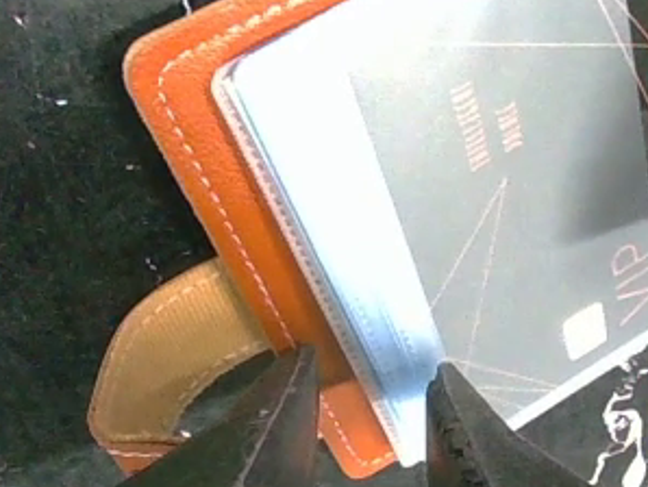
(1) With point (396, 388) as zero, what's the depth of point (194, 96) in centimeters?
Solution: -3.5
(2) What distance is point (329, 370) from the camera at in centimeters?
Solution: 14.6
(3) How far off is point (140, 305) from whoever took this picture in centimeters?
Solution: 13.6
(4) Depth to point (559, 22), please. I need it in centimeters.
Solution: 12.6
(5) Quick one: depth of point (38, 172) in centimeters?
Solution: 12.2
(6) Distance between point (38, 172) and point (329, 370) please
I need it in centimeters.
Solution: 5.7
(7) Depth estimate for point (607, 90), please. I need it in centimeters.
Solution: 13.5
